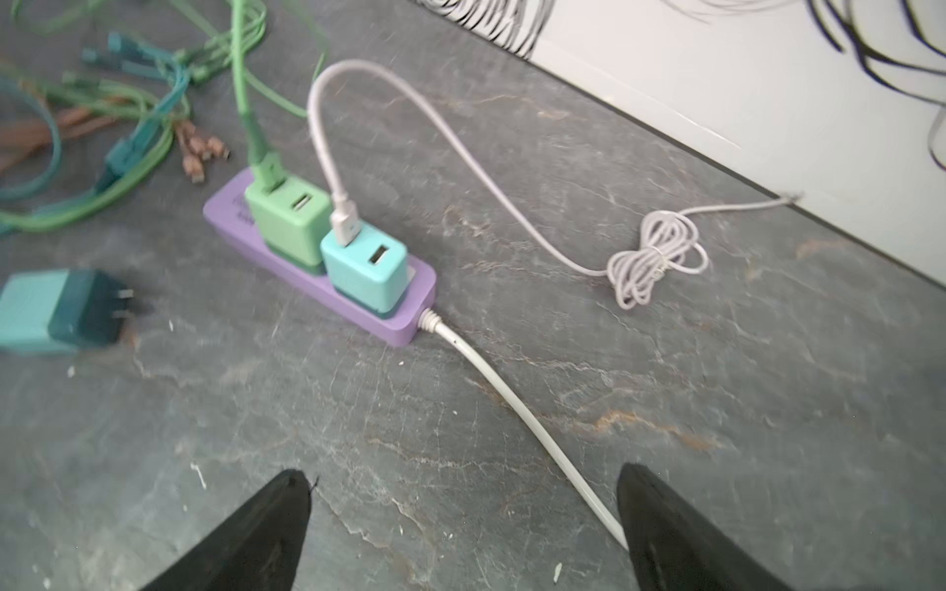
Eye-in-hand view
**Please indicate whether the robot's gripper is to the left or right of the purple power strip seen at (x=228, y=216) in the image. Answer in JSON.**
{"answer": "right"}

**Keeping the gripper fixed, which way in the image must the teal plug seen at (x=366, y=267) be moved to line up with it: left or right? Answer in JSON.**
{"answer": "right"}

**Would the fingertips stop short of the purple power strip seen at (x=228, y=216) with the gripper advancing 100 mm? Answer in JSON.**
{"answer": true}

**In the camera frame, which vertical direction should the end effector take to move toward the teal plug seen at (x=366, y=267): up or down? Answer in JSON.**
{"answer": "up"}

